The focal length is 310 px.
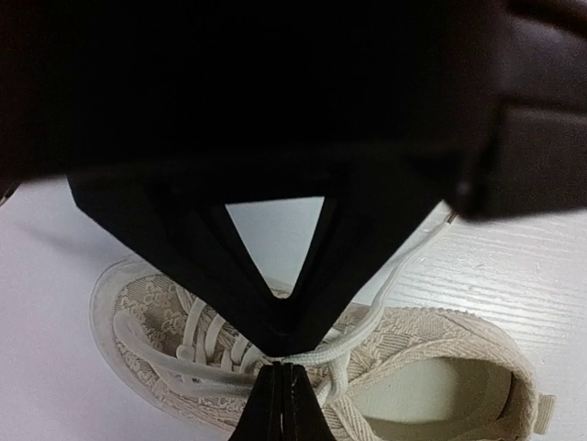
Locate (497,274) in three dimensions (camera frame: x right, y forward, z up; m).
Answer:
(0.134, 0.164, -0.037)

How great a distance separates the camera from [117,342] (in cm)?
14.3

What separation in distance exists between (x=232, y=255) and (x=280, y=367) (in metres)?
0.041

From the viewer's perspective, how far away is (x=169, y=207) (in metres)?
0.049

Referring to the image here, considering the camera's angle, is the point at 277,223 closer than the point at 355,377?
No

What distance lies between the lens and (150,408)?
176mm

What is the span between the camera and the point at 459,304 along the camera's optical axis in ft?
0.537

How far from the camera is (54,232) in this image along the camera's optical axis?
0.236m

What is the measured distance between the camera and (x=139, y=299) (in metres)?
0.153

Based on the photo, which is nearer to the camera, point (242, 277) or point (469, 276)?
point (242, 277)

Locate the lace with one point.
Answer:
(371, 317)

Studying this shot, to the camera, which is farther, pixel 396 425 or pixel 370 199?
pixel 396 425

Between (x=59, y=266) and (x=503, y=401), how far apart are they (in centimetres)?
33.0

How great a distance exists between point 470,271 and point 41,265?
34.9 centimetres

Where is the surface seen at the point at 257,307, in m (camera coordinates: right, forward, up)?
(-0.007, 0.077, -0.024)

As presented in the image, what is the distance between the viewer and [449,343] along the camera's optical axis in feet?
0.323

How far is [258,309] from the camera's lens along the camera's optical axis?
7.7 cm

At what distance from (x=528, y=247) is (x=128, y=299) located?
0.248m
